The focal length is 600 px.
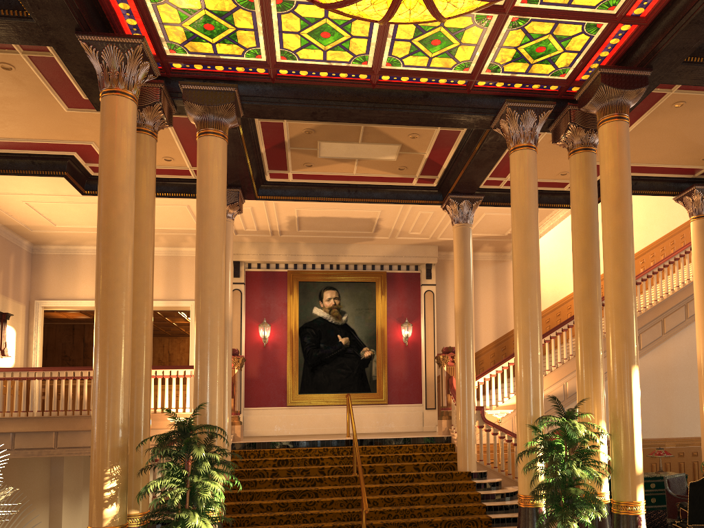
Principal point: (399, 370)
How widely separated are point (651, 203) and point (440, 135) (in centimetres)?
1042

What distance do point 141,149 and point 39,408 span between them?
241 inches

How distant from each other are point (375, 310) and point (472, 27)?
9285mm

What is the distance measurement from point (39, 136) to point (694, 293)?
11.1 m

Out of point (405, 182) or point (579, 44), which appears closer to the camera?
point (579, 44)

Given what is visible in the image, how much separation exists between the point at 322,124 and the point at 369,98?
46.9 inches

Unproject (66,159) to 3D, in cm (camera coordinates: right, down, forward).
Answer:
(-535, -335, 952)

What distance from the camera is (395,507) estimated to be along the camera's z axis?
9.50 m

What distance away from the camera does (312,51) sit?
6945mm

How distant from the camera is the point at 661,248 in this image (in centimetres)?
1707

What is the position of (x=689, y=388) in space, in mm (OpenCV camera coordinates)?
(6217, 390, 12764)

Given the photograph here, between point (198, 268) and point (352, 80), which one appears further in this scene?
point (352, 80)

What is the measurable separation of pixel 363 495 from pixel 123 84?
19.1ft

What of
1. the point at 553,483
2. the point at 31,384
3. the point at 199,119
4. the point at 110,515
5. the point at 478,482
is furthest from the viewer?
the point at 31,384

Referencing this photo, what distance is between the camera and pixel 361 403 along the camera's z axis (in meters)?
15.2

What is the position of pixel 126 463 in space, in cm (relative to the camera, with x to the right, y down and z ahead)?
(-275, 94, 606)

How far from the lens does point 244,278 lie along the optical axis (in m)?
15.0

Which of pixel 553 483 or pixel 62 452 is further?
pixel 62 452

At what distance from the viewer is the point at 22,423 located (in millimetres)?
10748

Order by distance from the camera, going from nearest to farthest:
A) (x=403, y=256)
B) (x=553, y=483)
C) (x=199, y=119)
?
(x=553, y=483), (x=199, y=119), (x=403, y=256)

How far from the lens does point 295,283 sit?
599 inches

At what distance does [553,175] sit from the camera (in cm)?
1080

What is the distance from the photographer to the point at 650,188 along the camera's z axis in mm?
11032
